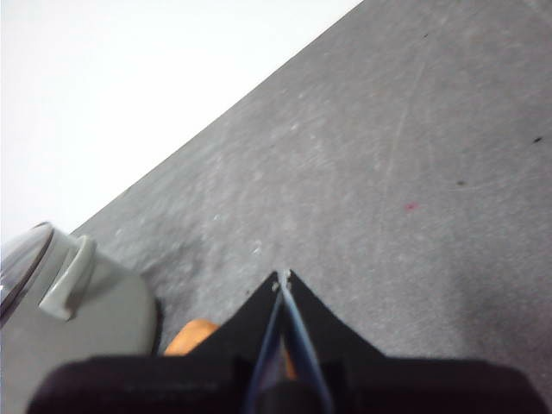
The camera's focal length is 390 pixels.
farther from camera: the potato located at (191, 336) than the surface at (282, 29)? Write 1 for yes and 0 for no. 0
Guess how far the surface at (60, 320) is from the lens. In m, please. Roughly 0.298 metres from the viewpoint.
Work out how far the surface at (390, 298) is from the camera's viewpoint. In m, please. It's about 0.244 metres away.
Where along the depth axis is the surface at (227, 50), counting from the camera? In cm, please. About 71.3 centimetres from the camera.
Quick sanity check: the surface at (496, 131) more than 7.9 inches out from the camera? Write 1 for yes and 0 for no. 1
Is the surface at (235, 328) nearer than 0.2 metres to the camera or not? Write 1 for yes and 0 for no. 1
